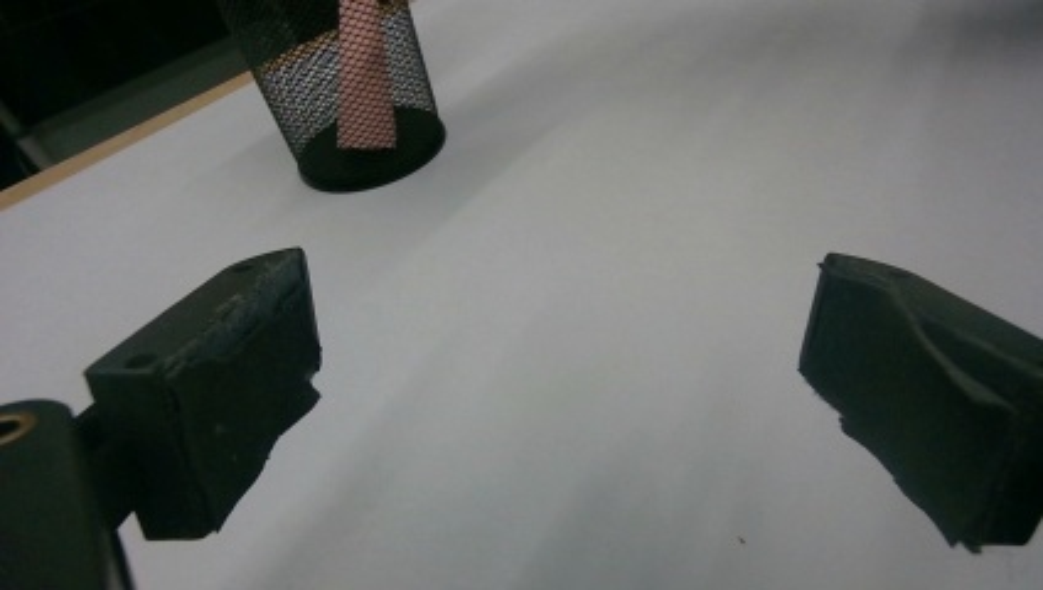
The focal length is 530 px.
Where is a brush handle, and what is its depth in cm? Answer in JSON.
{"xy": [365, 74], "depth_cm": 24.9}
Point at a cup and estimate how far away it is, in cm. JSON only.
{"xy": [350, 104], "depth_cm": 25.5}
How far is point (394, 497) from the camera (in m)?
0.146
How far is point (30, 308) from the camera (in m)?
0.241
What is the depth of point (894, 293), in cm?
7.3
